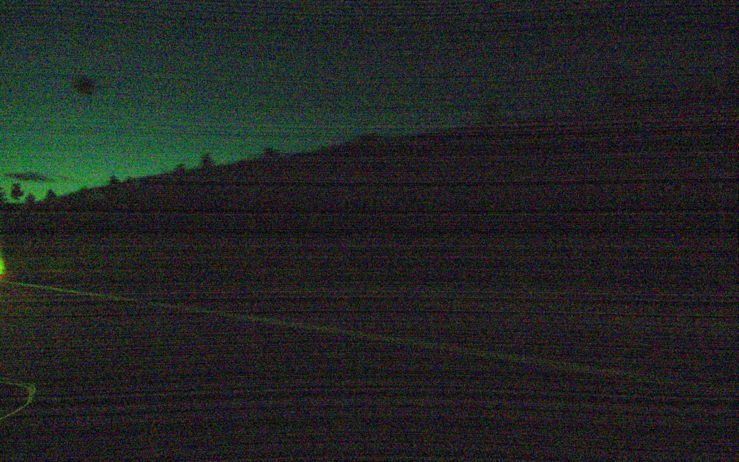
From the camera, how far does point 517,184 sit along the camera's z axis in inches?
686

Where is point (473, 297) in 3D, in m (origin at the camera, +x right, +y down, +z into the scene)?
(2.53, 1.39, 9.23)

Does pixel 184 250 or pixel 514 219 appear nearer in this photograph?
pixel 514 219

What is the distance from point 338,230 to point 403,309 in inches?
433

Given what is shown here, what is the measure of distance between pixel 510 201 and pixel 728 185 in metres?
6.94

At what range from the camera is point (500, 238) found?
13977 millimetres

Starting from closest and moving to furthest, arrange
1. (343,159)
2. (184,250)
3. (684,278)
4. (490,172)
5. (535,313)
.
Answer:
(535,313) < (684,278) < (490,172) < (184,250) < (343,159)

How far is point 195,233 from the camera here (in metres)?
24.8

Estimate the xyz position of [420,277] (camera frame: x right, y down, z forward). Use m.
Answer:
(1.71, 1.31, 12.96)

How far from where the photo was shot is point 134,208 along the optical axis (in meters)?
31.5

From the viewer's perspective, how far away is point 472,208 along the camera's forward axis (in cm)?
1669

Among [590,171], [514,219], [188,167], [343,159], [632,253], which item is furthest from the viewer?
[188,167]

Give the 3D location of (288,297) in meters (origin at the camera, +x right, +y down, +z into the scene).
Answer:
(-2.18, 1.51, 10.06)

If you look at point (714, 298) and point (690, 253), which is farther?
point (690, 253)

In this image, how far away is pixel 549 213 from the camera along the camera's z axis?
14.5m

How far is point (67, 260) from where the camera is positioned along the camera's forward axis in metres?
24.1

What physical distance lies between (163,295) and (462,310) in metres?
8.02

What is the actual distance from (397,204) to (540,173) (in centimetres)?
695

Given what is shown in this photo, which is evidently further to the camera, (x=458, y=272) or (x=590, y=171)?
(x=590, y=171)

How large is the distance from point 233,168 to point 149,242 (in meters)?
27.1

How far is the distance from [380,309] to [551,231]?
847cm

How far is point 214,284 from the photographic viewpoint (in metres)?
13.3

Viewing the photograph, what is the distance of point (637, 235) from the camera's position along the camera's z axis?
39.6 ft
